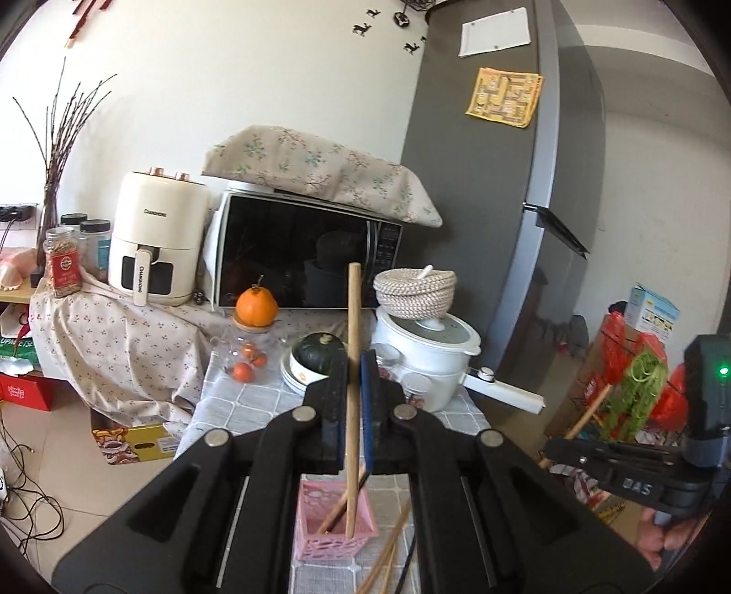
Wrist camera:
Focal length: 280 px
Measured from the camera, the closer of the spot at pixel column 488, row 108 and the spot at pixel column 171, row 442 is the spot at pixel column 171, row 442.
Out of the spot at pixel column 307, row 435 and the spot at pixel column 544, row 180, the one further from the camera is the spot at pixel column 544, row 180.
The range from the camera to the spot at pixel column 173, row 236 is 504 millimetres.
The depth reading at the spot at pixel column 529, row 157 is 572 millimetres.
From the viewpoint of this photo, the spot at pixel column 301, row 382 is 515 millimetres away.
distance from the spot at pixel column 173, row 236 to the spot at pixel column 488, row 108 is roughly 909 millimetres
